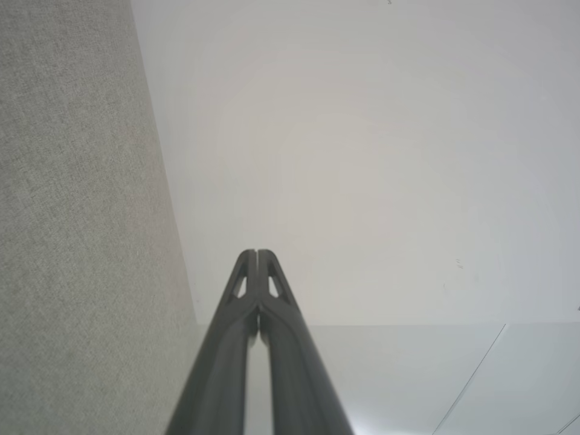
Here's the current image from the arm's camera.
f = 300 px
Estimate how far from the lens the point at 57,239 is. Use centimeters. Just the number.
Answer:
17.0
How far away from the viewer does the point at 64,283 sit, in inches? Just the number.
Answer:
7.0
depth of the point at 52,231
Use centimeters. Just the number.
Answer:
16.7
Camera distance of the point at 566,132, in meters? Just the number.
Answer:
0.475
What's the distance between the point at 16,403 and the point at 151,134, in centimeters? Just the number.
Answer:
29.6
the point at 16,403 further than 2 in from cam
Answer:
Yes.
